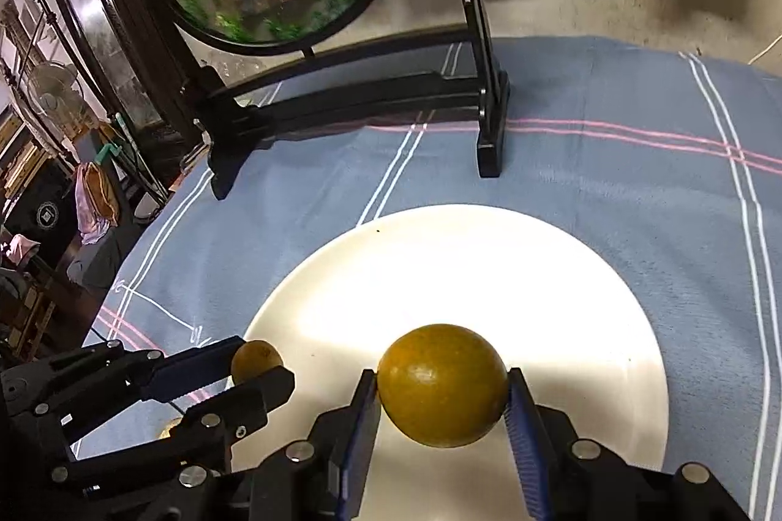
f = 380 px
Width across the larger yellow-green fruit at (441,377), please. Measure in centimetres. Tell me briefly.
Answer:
3.8 centimeters, roughly.
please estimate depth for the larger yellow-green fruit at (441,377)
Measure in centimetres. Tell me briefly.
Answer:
10.4 centimeters or so.
